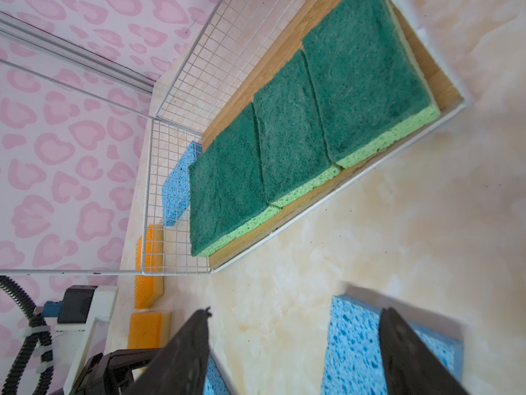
Along the camera's left-right direction, which way would the orange-topped sponge seen at [149, 284] have to move to get farther from the dark green sponge seen at [298, 167]: right or left?
[A] right
[B] left
Answer:
[B]
If you rotated the image a half turn, which side of the orange-topped sponge seen at [149, 284] would the dark green sponge seen at [298, 167] be on, left or right?
[A] right
[B] left
Answer:
[B]
Relative to the blue sponge seen at [175, 189], is the camera's pointing error a rightward one?
[A] no
[B] yes
Answer:
[B]
Judging sizes from this photo as if everything were the same distance away, would you overestimate or underestimate the size of the orange-topped sponge seen at [149, 284] relative to the dark green sponge seen at [298, 167]?
[A] underestimate
[B] overestimate
Answer:
[A]
If the dark green sponge seen at [298, 167] were moved to exactly where the orange-topped sponge seen at [149, 284] is, would it look bigger in the photo?
[A] yes
[B] no
Answer:
[B]
Scanning upward from the bottom edge of the image, which of the orange-topped sponge seen at [149, 284] or the blue sponge seen at [175, 189] do you hit first?
[A] the orange-topped sponge
[B] the blue sponge
Answer:
[A]
